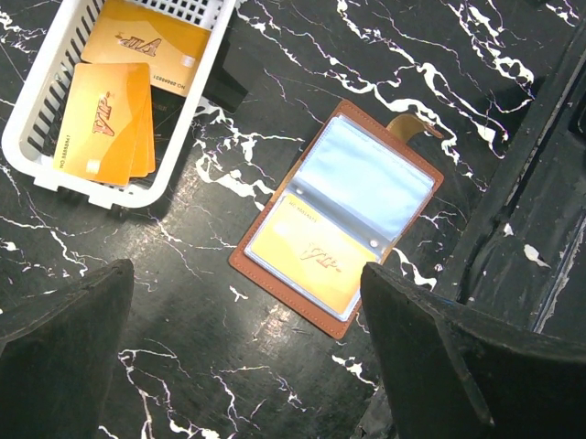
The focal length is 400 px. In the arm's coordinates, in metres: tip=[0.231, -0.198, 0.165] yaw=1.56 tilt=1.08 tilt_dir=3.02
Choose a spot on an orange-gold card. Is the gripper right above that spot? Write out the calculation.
Orange-gold card: pixel (299, 244)
Going straight down, the gripper lands at: (209, 284)
Offset right in the image ≈ 0.067 m
Offset up in the image ≈ 0.030 m
Image right, in the arm's axes = (cos(yaw), sin(yaw)) = (cos(1.56), sin(1.56)) = (0.011, 1.000)
Image up, in the arm's axes = (-sin(yaw), cos(yaw)) = (-1.000, 0.011)
Move = offset right × image right + offset up × image up = 0.067 × (0.011, 1.000) + 0.030 × (-1.000, 0.011) = (-0.029, 0.067) m
New position = tip + move = (0.231, -0.198) + (-0.029, 0.067) = (0.202, -0.131) m
Length of the move = √((-0.029)² + 0.067²) = 0.073 m
Lined up (within 0.02 m)? 0.073 ≥ 0.02, so no
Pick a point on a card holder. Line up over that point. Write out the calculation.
Card holder: pixel (356, 189)
Going straight down, the gripper lands at: (209, 284)
Offset right in the image ≈ 0.110 m
Offset up in the image ≈ 0.072 m
Image right, in the arm's axes = (cos(yaw), sin(yaw)) = (cos(1.56), sin(1.56)) = (0.011, 1.000)
Image up, in the arm's axes = (-sin(yaw), cos(yaw)) = (-1.000, 0.011)
Move = offset right × image right + offset up × image up = 0.110 × (0.011, 1.000) + 0.072 × (-1.000, 0.011) = (-0.071, 0.111) m
New position = tip + move = (0.231, -0.198) + (-0.071, 0.111) = (0.160, -0.087) m
Length of the move = √((-0.071)² + 0.111²) = 0.132 m
Lined up before the move (within 0.02 m)? 0.132 ≥ 0.02, so no
